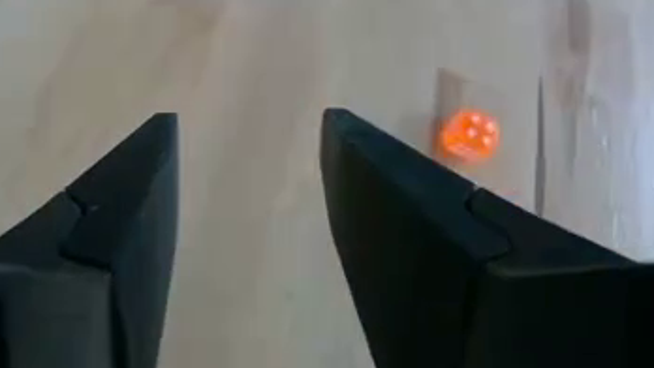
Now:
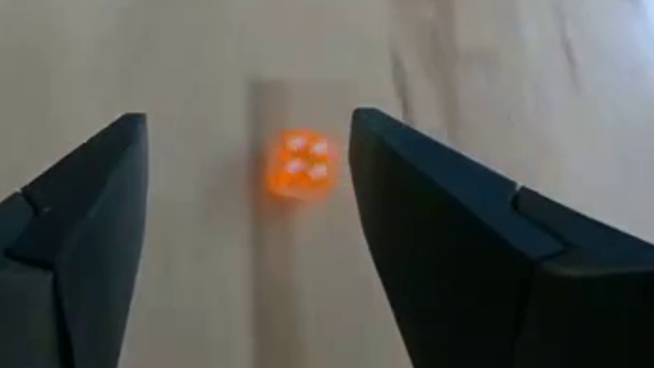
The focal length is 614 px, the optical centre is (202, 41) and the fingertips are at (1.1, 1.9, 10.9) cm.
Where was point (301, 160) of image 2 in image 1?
[475, 130]
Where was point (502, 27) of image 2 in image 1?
[617, 90]
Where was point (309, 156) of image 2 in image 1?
[482, 129]
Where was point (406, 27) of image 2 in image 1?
[551, 68]
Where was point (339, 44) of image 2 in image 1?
[504, 63]
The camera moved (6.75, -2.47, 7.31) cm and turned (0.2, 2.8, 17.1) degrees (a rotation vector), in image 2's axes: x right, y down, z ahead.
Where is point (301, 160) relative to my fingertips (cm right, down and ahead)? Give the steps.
Match in image 1: (475, 130)
Lens distortion: small
Without the rotation = (475, 130) rotated by (-0.2, -2.8, -17.1) degrees = (454, 52)
Parallax in x = 454 − 301 = 153 px
Pixels from centre = 454 − 202 = 252 px
Depth = (focal length × move right − pixels from centre × move ahead) ÷ parallax = (614 × 6.75 − 252 × 7.31) ÷ 153 = (4144.5 − 1842.12) ÷ 153 = 2302.38 ÷ 153 = 15.0 cm
Right of the camera = (x − centre x) × depth ÷ focal length = (301 − 202) × 15.0 ÷ 614 = 2.4 cm
Down from the camera = (y − centre y) × depth ÷ focal length = (160 − 41) × 15.0 ÷ 614 = 2.9 cm
From the fingertips = (right, down, depth) − fingertips = (2.4, 2.9, 15.0) − (1.1, 1.9, 10.9) = (1.3, 1.0, 4.1) cm
If I closed now, would that point be between the fingertips? no
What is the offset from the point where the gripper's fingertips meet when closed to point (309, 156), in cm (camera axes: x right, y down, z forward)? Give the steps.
Match in image 1: (482, 129)
Lens distortion: small
Without the rotation = (482, 129) rotated by (-0.2, -2.8, -17.1) degrees = (460, 49)
Parallax in x = 460 − 309 = 151 px
Pixels from centre = 460 − 202 = 258 px
Depth = (focal length × move right − pixels from centre × move ahead) ÷ parallax = (614 × 6.75 − 258 × 7.31) ÷ 151 = (4144.5 − 1885.98) ÷ 151 = 2258.52 ÷ 151 = 15.0 cm
Right of the camera = (x − centre x) × depth ÷ focal length = (309 − 202) × 15.0 ÷ 614 = 2.6 cm
Down from the camera = (y − centre y) × depth ÷ focal length = (156 − 41) × 15.0 ÷ 614 = 2.8 cm
From the fingertips = (right, down, depth) − fingertips = (2.6, 2.8, 15.0) − (1.1, 1.9, 10.9) = (1.5, 0.9, 4.1) cm
If I closed now, would that point be between the fingertips? no
